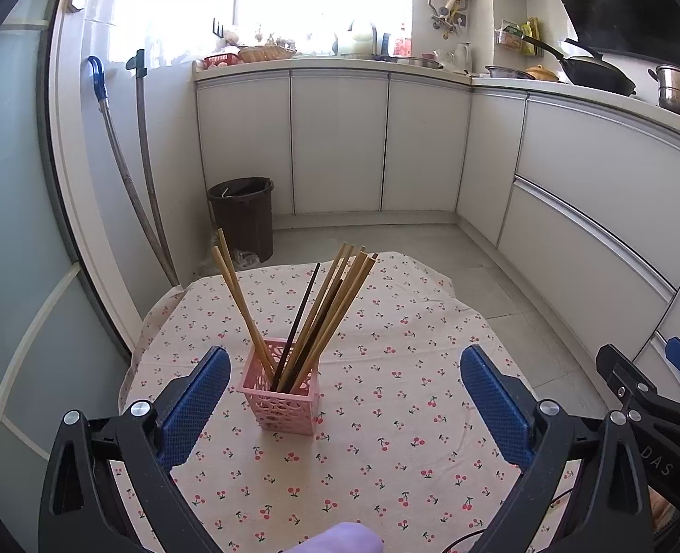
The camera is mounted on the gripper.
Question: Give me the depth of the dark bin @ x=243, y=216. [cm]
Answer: 95.2cm

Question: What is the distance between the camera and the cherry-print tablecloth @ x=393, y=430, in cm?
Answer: 31.5cm

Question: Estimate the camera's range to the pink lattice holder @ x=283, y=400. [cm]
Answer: 25.7cm

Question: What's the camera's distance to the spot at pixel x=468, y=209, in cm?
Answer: 123.4cm

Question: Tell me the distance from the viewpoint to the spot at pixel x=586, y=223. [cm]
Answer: 57.2cm

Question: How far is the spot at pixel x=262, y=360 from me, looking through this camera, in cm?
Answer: 30.0cm

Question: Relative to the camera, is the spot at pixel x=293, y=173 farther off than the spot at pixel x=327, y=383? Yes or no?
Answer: yes

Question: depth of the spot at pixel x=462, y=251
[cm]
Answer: 120.2cm

